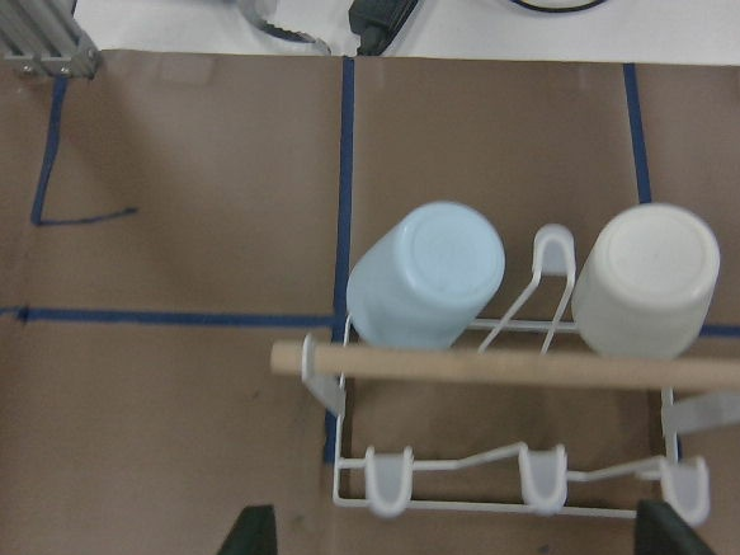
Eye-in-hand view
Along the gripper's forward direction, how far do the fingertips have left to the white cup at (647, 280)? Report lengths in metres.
0.146 metres

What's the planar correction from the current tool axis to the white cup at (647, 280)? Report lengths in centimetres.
10.9 centimetres to the right / 5.5 centimetres up

